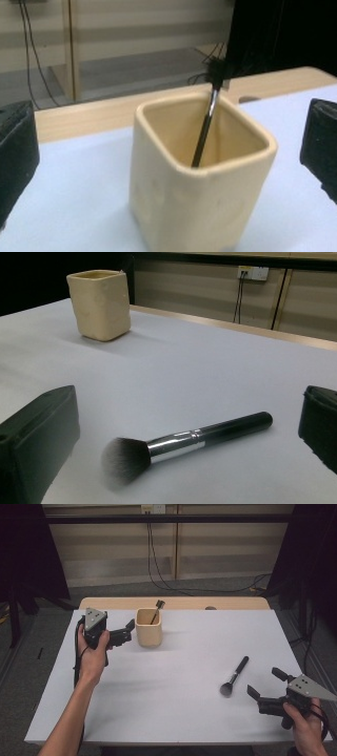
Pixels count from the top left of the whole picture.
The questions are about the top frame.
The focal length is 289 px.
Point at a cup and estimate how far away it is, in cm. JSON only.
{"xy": [202, 178], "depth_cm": 16.4}
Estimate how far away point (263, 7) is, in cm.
131.9
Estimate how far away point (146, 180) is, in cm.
20.8
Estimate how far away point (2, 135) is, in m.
0.074
